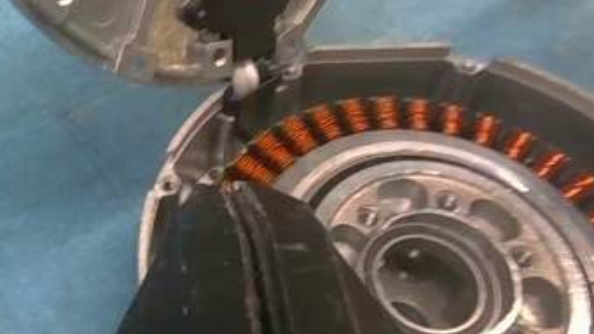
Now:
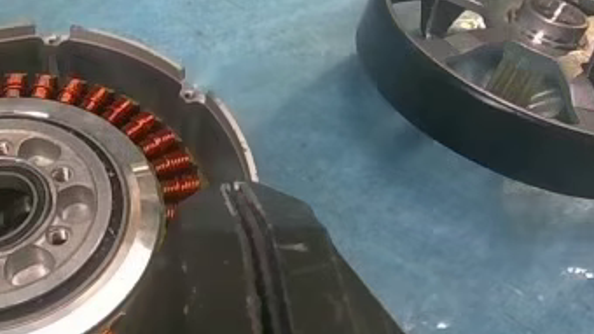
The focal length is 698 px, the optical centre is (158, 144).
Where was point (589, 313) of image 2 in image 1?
out of view
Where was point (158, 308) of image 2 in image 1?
on the gripper
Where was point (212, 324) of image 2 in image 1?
on the gripper
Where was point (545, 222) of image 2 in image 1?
out of view
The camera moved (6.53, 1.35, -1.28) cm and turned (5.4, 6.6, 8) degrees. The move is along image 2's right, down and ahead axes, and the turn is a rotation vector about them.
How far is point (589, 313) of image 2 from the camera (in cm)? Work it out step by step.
In image 1: out of view, so can't triangulate
Depth by eye ≈ 14.7 cm
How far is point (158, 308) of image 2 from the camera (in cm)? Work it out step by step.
In image 1: it moves with the camera, so can't triangulate
Depth by eye ≈ 7.2 cm
